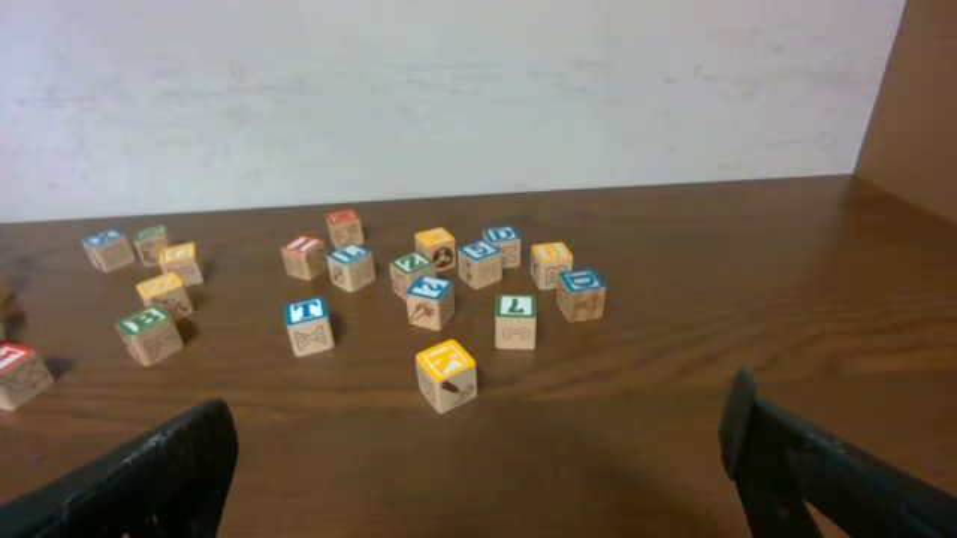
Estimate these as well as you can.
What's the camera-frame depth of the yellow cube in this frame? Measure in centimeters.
30.4 centimeters
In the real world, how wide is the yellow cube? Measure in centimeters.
4.1 centimeters
